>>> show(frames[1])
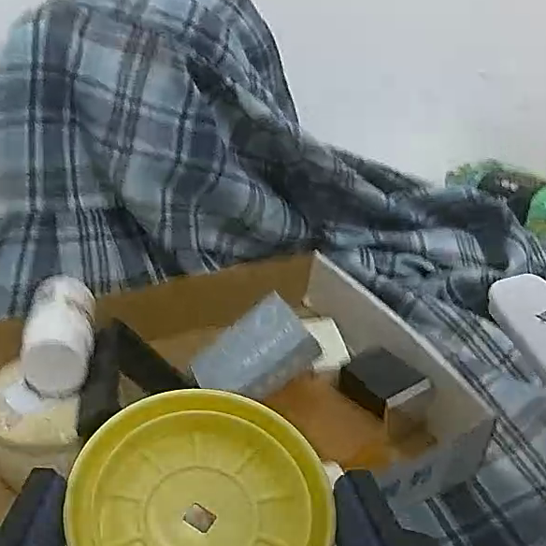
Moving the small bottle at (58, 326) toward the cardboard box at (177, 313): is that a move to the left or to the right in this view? right
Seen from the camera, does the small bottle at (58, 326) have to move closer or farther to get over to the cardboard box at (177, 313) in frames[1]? farther
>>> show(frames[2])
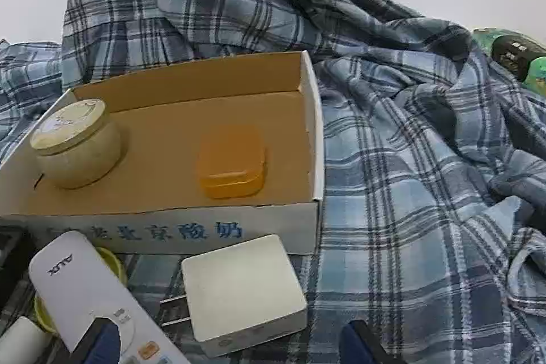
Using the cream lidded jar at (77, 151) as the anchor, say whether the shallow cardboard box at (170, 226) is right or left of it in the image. right
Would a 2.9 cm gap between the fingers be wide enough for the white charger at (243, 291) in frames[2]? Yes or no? no
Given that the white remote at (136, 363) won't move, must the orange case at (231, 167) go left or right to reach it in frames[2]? left
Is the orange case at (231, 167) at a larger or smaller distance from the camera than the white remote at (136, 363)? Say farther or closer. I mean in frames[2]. farther
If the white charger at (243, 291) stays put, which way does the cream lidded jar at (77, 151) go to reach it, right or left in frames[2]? right
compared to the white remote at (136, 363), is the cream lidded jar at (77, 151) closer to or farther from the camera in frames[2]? farther
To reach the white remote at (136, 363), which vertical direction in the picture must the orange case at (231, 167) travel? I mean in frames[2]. down
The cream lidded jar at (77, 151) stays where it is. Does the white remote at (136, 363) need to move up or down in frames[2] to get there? up
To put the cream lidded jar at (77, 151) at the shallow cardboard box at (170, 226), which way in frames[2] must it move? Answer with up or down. down
